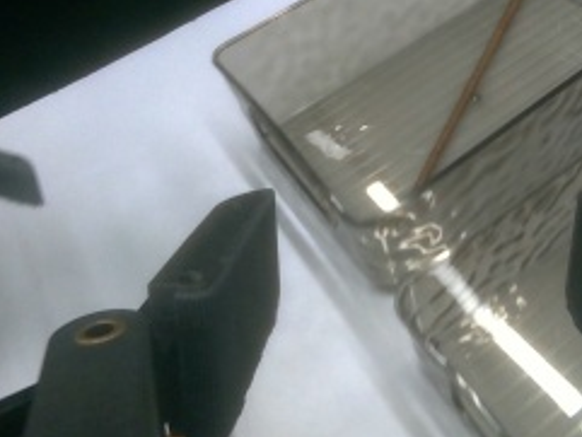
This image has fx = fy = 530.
(1) Pixel [291, 1] closer than 30 in to the lens? Reply YES or NO.
Solution: YES
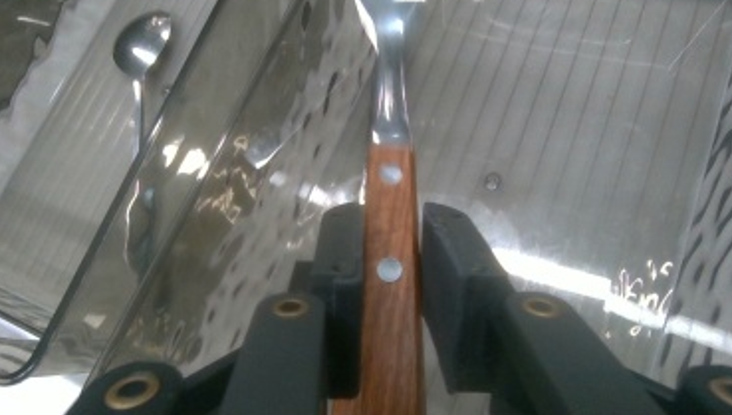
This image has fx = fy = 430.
(2) Pixel [580, 167] closer than 3 in to the lens? Reply YES or NO.
Solution: NO
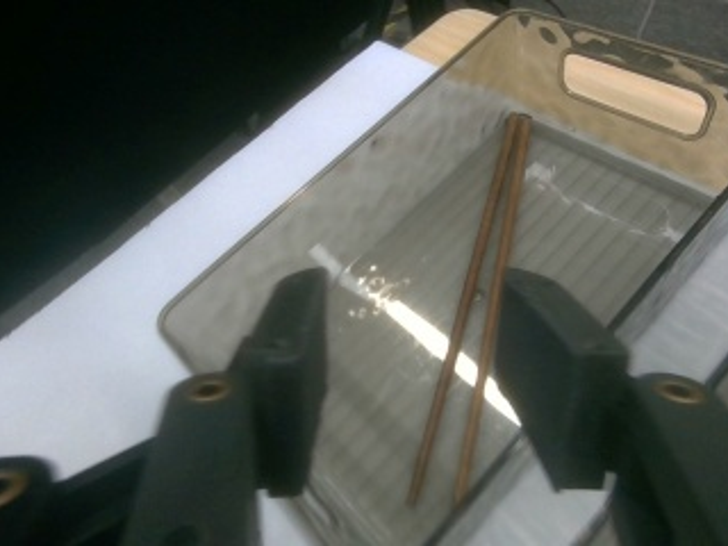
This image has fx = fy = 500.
(3) Pixel [119, 35] closer than 45 in to the lens? Reply YES or NO.
Solution: YES
